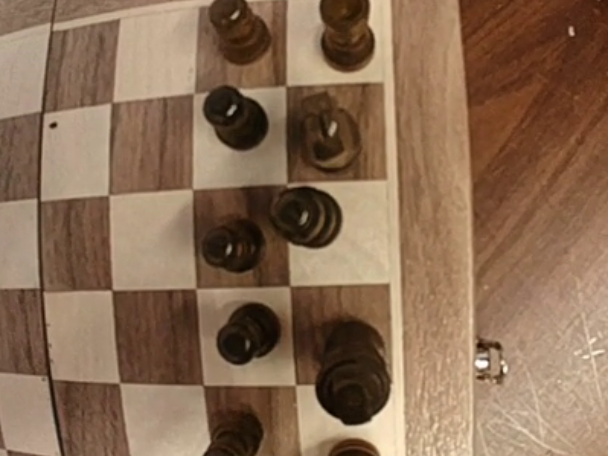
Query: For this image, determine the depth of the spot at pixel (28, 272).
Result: 16.5cm
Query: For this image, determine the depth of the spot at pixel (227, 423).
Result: 14.7cm
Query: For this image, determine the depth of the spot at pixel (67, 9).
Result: 16.6cm
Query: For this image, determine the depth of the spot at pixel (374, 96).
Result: 15.2cm
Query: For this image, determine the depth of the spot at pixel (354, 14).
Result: 12.5cm
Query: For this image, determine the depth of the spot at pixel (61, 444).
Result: 16.2cm
